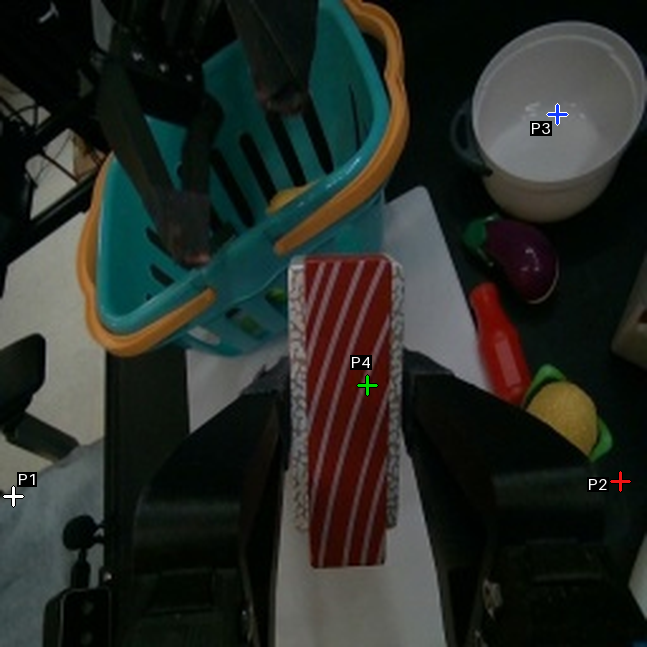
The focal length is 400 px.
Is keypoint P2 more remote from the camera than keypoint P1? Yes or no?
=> No
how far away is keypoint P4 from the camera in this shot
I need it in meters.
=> 0.116
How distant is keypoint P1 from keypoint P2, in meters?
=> 0.821
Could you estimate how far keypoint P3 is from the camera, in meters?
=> 0.352
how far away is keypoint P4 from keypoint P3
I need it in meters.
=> 0.345
